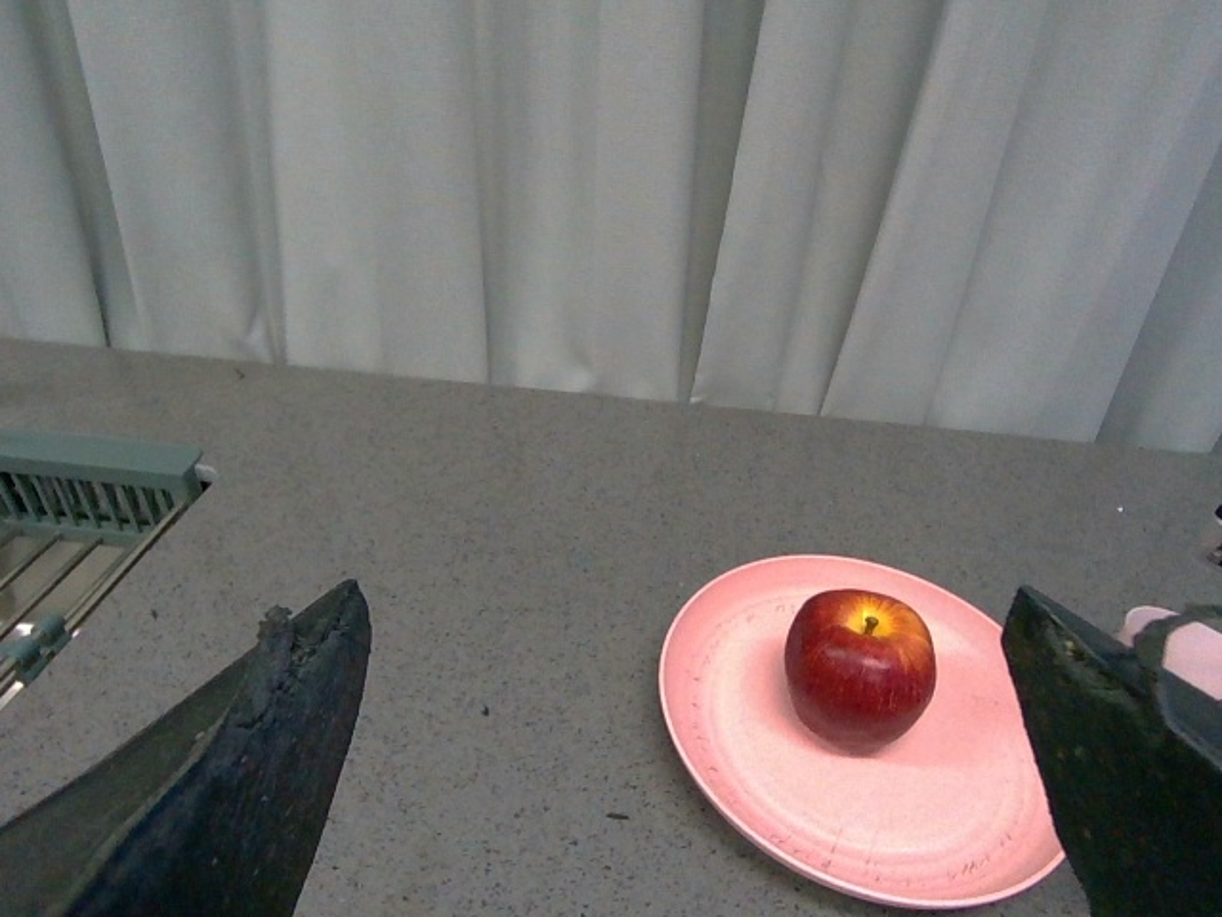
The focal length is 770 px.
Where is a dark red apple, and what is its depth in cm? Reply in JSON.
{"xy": [862, 667], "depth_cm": 37.8}
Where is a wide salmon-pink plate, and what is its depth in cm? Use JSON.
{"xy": [724, 717], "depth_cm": 42.5}
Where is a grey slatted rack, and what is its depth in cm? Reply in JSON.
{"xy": [75, 505], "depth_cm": 61.6}
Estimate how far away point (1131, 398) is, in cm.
71.9
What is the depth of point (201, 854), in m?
0.07
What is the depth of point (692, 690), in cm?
43.4
